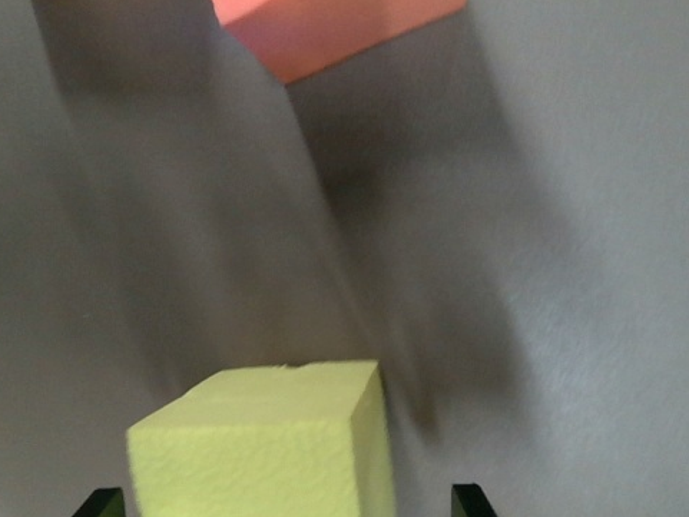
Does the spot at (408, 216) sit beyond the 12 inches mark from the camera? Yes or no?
no
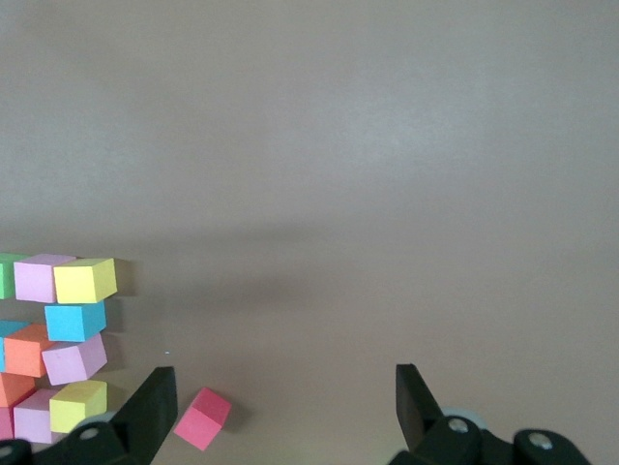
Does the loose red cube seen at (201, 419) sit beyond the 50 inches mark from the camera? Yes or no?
no
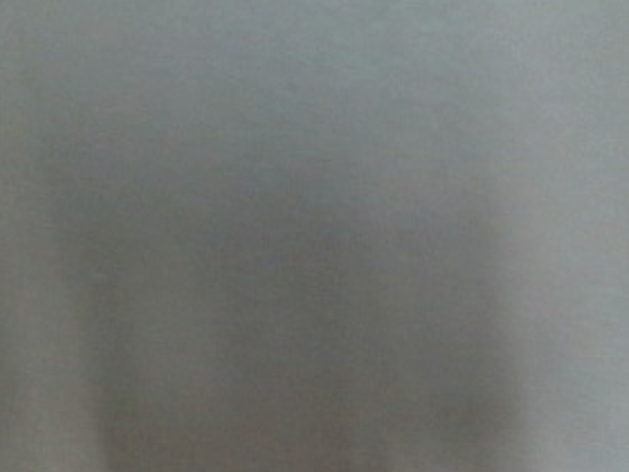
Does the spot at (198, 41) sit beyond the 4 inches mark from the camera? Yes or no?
yes
